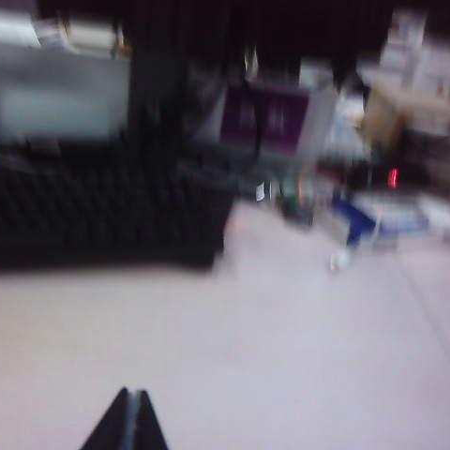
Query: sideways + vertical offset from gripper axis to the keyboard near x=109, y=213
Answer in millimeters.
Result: It's 64 millimeters to the left and 127 millimeters down in the gripper's frame.
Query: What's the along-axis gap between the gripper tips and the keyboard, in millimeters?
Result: About 335 millimeters, forward only.
